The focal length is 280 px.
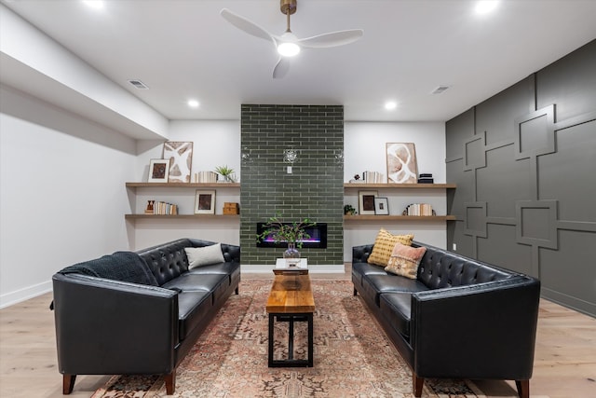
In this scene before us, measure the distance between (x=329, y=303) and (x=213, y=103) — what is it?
3915 millimetres

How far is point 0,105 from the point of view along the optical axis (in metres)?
3.30

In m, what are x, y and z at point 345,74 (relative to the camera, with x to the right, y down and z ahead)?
(0.67, -1.73, 3.92)

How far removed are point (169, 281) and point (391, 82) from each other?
156 inches

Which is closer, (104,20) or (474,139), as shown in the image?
(104,20)

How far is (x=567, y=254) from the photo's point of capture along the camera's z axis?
11.1 feet

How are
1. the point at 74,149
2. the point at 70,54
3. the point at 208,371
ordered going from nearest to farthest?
the point at 208,371 < the point at 70,54 < the point at 74,149

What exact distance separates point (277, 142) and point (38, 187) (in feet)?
11.7

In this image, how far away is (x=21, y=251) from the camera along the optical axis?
3.54 metres

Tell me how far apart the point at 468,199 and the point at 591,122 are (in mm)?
2381

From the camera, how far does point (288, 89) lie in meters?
4.48

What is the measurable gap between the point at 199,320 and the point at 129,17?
9.42 feet

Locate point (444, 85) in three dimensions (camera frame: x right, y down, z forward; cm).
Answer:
(221, -172, 426)

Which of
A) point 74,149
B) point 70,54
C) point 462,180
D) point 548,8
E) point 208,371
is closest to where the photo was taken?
point 208,371

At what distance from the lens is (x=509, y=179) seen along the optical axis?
429cm

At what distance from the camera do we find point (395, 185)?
5.67 meters

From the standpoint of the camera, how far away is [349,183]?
225 inches

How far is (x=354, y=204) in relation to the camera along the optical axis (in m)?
6.00

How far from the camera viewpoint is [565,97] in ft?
11.1

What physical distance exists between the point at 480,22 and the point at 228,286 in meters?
3.79

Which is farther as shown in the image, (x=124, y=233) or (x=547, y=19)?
(x=124, y=233)

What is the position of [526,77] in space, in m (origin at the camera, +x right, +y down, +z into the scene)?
(3.20, -1.70, 3.95)
